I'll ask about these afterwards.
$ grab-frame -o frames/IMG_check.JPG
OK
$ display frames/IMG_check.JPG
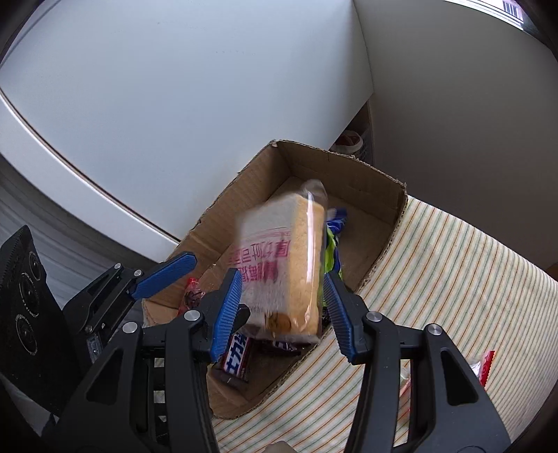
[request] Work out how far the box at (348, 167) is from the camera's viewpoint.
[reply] 18.5 cm
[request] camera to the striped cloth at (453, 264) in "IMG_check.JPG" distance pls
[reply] 15.0 cm
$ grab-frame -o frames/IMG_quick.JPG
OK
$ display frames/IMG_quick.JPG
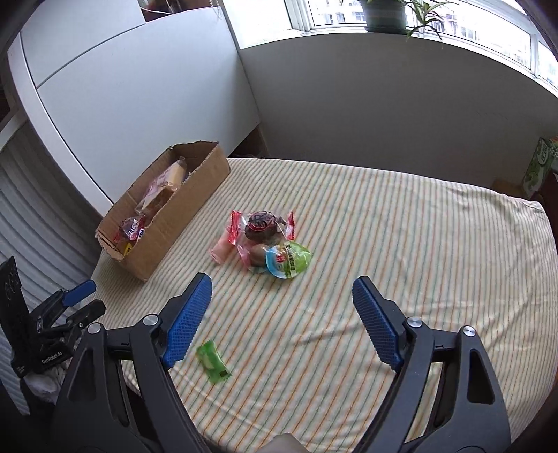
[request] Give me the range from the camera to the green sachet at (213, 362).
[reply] 17.5 cm
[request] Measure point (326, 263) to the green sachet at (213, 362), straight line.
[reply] 16.1 cm
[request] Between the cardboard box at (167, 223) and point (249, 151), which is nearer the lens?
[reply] the cardboard box at (167, 223)
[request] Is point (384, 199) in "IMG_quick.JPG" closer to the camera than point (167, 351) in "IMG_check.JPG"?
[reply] no
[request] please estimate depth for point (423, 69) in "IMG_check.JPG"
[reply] 33.1 cm
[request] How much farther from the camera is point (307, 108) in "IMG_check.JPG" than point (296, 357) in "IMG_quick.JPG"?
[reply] 17.7 cm
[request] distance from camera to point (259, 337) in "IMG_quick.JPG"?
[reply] 18.9 cm
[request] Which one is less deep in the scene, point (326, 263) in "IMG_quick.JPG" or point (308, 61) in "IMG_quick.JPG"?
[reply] point (326, 263) in "IMG_quick.JPG"
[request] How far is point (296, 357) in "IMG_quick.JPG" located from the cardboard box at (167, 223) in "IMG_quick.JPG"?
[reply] 24.0 cm
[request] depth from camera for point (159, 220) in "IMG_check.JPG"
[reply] 23.8 cm
